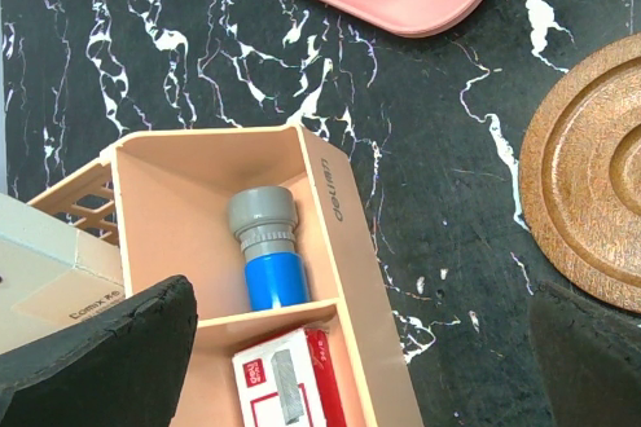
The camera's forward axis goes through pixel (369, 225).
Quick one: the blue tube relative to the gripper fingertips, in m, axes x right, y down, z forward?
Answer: -0.040, 0.003, 0.104
